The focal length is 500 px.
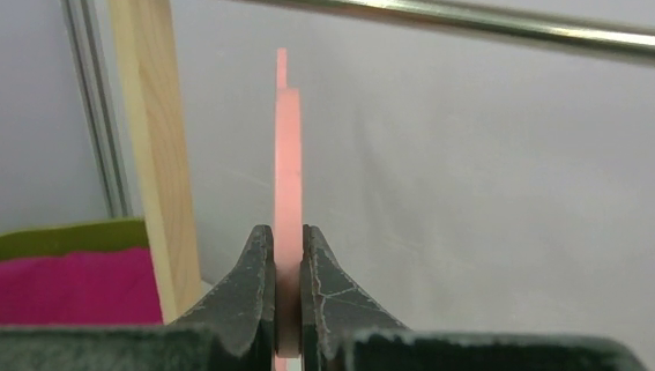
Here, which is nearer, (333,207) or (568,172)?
(568,172)

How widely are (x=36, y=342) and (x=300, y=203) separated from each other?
0.083m

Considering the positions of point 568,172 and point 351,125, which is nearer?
point 568,172

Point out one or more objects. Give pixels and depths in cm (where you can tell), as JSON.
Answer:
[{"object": "metal rail", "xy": [456, 15], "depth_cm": 15.2}, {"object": "pink hanger", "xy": [287, 147]}]

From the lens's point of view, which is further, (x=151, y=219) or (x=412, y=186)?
(x=412, y=186)

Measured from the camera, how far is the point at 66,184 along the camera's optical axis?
0.724 metres

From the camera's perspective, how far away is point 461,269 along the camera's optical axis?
0.538 metres

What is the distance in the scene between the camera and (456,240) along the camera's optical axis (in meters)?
0.524

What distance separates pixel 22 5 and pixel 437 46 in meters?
0.498

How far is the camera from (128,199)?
2.652 feet

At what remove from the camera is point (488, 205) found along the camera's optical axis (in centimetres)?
48.6

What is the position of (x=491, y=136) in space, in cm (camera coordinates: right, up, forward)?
(14.5, 4.3, 45.3)

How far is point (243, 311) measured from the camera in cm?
8.3

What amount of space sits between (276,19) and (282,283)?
44.9 cm

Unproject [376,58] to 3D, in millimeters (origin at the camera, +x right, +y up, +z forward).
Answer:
(45, 120, 473)

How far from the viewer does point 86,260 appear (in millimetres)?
542

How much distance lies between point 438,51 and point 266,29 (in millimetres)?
185

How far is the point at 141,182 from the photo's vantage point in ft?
0.748
